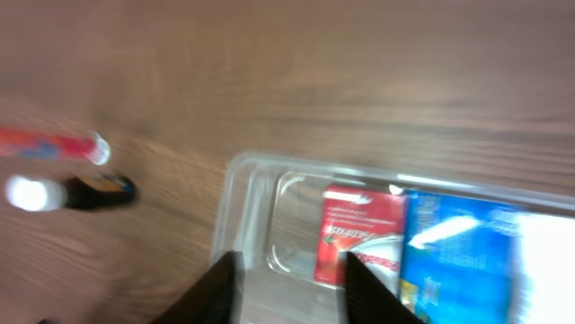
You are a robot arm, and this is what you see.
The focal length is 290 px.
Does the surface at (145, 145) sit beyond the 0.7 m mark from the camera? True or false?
False.
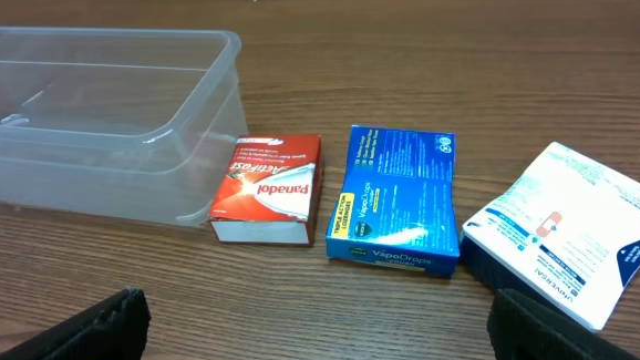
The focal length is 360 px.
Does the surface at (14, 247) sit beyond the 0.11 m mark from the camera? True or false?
True.
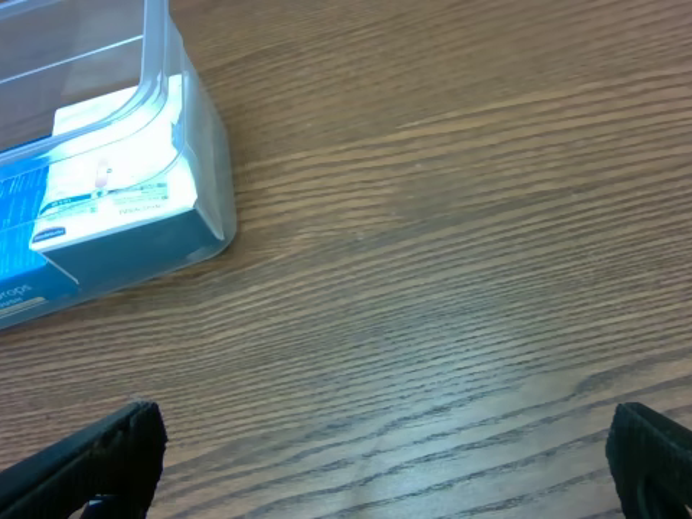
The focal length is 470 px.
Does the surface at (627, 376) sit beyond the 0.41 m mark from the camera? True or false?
False.
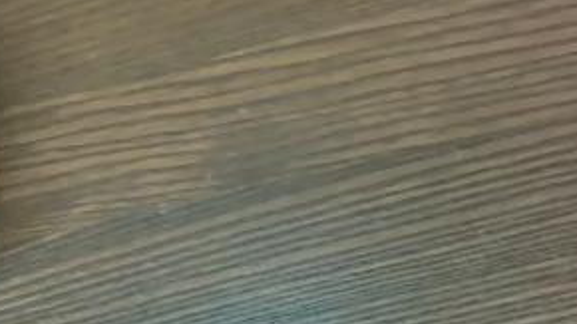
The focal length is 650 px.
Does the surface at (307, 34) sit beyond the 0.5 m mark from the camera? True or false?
False.
